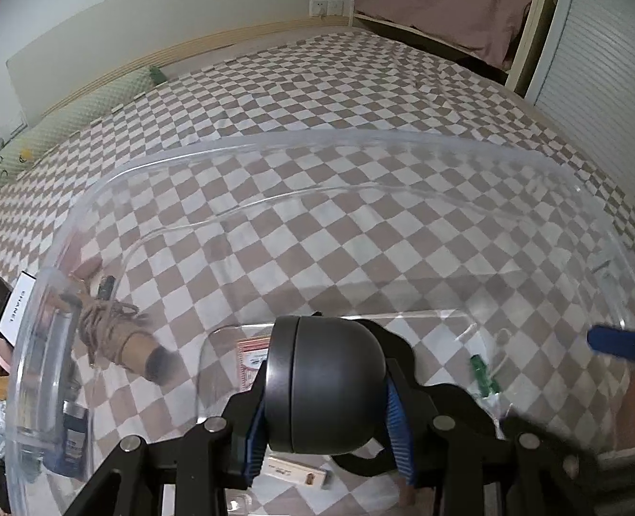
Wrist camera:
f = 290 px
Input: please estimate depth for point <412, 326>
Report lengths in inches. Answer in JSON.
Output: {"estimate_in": 12.2}
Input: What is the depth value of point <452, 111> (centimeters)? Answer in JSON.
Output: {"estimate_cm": 60.7}
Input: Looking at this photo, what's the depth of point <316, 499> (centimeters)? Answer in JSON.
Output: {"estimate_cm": 20.2}
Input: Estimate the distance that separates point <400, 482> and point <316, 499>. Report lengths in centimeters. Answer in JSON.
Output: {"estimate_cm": 8.1}
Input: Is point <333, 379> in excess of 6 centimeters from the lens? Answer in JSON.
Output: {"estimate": true}
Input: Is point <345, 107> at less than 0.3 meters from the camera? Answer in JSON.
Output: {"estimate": false}
